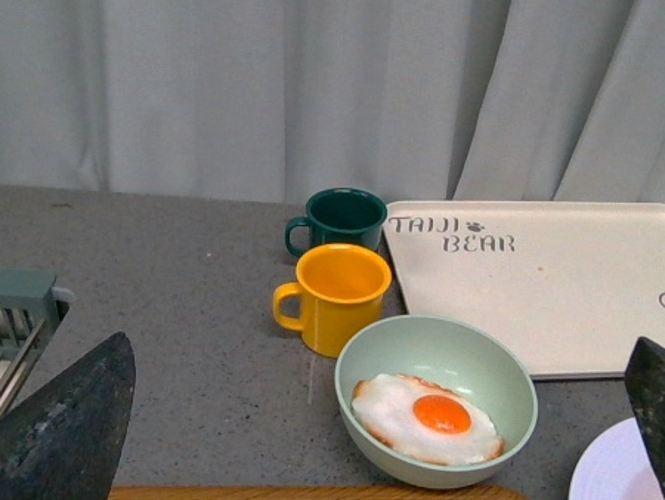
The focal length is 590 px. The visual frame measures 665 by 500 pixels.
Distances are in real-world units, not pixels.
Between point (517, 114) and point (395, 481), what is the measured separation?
407 mm

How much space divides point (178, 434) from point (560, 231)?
477 mm

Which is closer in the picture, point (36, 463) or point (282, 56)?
point (36, 463)

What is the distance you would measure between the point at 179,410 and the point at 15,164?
41.5 cm

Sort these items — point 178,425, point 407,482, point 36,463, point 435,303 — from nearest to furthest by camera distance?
1. point 36,463
2. point 407,482
3. point 178,425
4. point 435,303

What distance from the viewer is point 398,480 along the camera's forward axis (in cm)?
39.7

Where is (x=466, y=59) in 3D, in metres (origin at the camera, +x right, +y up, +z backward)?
(0.137, 0.195, -0.604)

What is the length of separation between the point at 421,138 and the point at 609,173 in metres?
0.22

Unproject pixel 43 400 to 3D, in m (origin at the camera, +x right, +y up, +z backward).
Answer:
(-0.039, -0.020, -0.078)

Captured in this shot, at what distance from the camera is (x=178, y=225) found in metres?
0.65

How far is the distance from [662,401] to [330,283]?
421 millimetres

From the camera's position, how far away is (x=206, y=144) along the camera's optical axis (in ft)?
2.15

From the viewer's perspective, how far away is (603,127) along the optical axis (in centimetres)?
63.7

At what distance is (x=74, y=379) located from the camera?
0.272ft

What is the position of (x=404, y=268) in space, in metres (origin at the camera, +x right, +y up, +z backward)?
(0.073, -0.019, -0.604)

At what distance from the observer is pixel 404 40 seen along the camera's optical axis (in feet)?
1.91

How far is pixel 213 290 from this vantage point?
1.831 ft

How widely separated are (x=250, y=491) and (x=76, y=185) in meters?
0.47

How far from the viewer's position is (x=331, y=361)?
0.49m

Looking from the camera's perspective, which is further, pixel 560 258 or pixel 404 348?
pixel 560 258

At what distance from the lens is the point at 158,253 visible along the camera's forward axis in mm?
604

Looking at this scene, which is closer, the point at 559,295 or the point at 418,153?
the point at 559,295

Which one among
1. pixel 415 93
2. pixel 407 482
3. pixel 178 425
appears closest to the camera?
pixel 407 482
